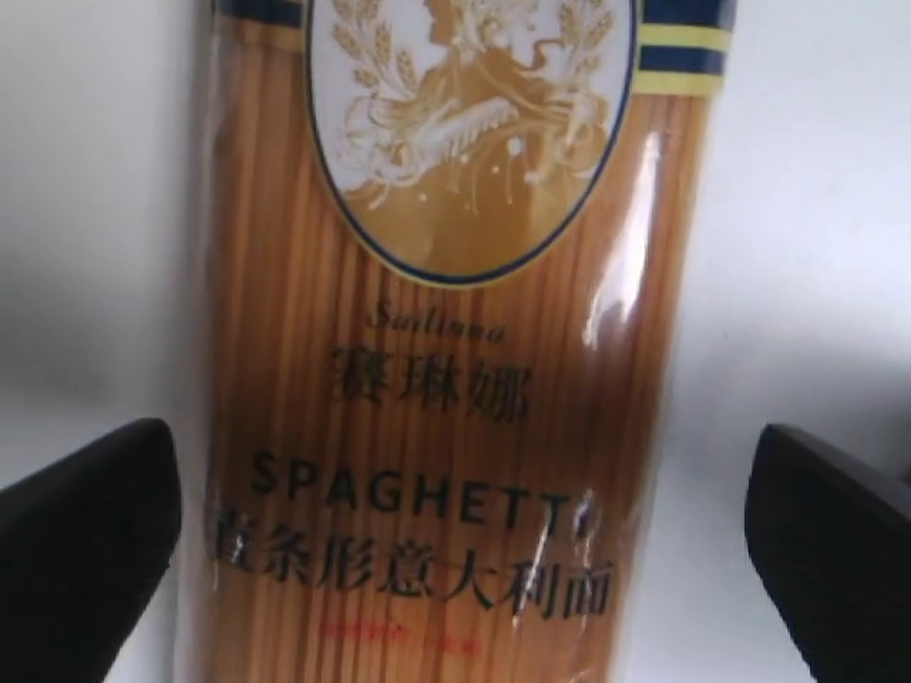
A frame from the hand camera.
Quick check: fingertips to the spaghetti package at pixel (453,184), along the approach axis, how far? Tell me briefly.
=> About 1.7 cm, forward only.
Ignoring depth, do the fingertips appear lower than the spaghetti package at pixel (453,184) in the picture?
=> Yes.
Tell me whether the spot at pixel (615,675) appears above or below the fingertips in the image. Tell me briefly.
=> In the image, the spot at pixel (615,675) is below the fingertips.
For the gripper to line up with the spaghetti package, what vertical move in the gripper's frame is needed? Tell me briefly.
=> Moving 5.3 cm up aligns it.
